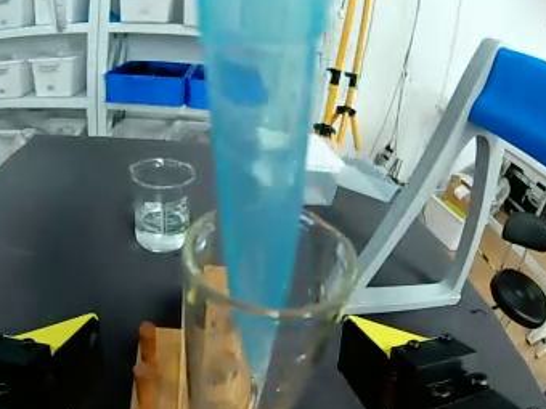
Between pixel (187, 44) and pixel (65, 64), the lens is nearest to pixel (65, 64).
Between pixel (29, 238) and pixel (400, 87), the lens is nearest to pixel (29, 238).
Pixel (371, 259) and pixel (373, 260) sit about 0.3 cm from each other.
Measured in 3D, the distance from pixel (29, 238) to pixel (65, 284) is 9.3 cm.
Pixel (65, 284) is at a depth of 26.8 cm.
The estimated depth of pixel (373, 260) from the camera is 28.5 cm.
